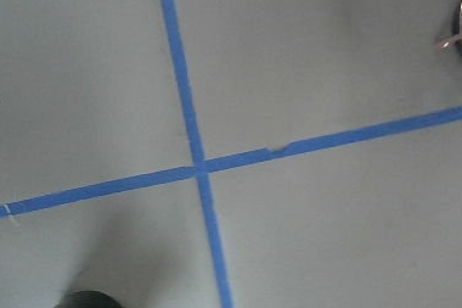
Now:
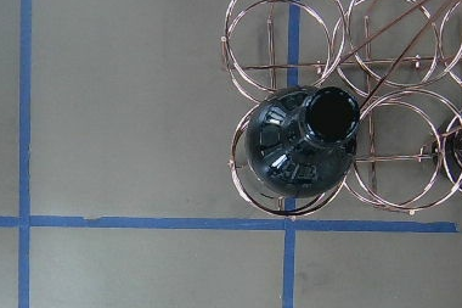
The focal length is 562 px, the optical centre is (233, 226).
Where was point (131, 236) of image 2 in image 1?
[328, 158]
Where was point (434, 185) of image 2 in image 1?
out of view
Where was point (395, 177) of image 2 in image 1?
out of view
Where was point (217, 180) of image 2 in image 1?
[419, 68]
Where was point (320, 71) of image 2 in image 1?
out of view
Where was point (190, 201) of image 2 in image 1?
[390, 101]
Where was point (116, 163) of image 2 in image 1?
[294, 75]
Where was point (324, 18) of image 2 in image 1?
out of view
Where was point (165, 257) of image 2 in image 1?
[373, 174]
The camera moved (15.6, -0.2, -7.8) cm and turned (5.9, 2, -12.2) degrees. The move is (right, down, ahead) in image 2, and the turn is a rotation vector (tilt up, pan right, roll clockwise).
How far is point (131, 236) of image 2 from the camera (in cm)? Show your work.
Same point in image 1: (328, 158)
Lens distortion: small
With the camera's turn undone = (328, 158) rotated by (-5.9, -2, 12.2) degrees = (314, 235)
Shift in x = 314 - 131 = 183 px
Pixels from centre = 314 - 233 = 81 px
Depth = (focal length × move right - pixels from centre × move ahead) / shift = (562 × 15.6 - 81 × (-7.8)) / 183 = (8767.2 - (-631.8)) / 183 = 9399 / 183 = 51.4 cm
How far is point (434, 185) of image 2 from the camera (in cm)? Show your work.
Same point in image 1: out of view, so can't triangulate
Depth by eye ≈ 51.0 cm
